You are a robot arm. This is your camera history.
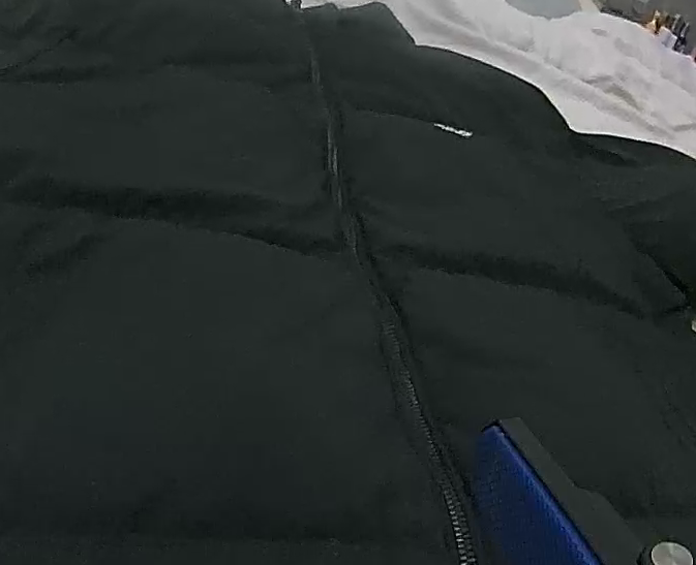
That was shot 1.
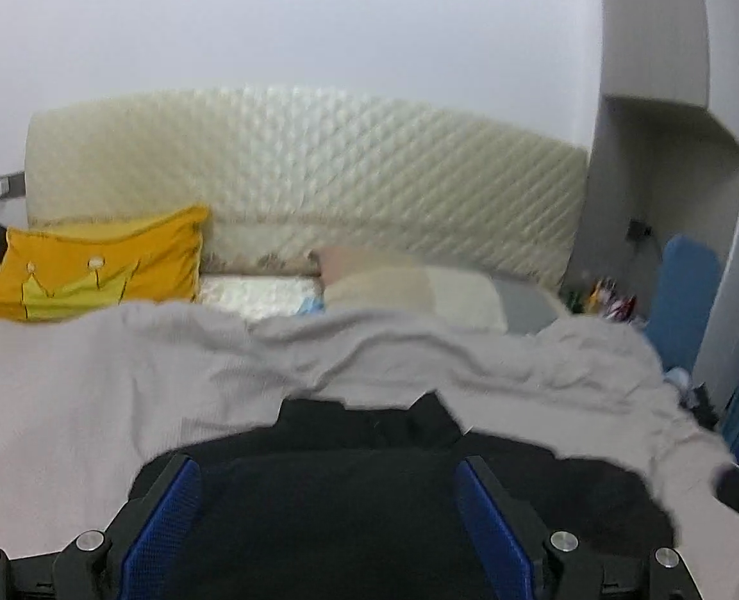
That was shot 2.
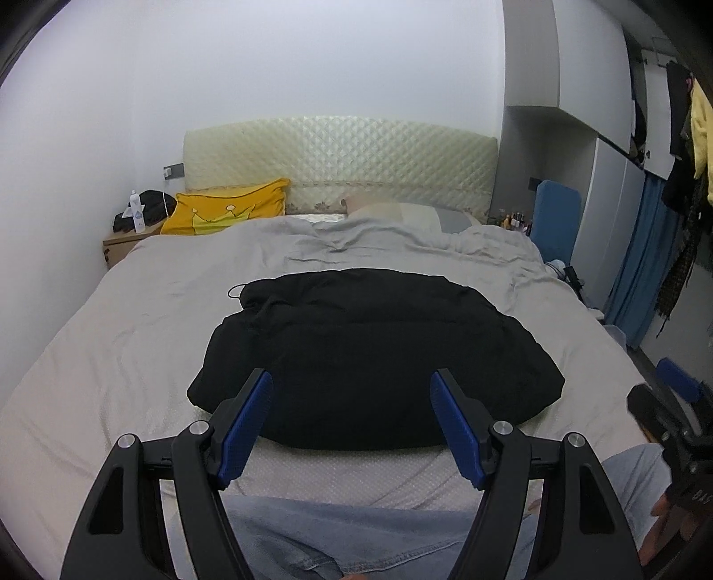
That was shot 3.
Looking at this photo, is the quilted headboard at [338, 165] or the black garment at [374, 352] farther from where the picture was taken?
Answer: The quilted headboard, I'd say.
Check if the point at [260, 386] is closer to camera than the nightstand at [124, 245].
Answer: yep
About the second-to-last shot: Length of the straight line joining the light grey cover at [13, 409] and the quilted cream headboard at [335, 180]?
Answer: ~89.4 cm
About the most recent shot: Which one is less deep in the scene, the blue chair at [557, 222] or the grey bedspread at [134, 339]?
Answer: Looks like the grey bedspread.
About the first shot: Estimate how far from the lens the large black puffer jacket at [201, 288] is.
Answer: Depth: 25.7 cm.
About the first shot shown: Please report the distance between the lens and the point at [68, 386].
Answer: 19.7 cm, roughly.
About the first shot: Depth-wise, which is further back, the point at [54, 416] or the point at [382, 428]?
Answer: the point at [382, 428]
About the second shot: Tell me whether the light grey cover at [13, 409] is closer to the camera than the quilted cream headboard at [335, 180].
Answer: yep
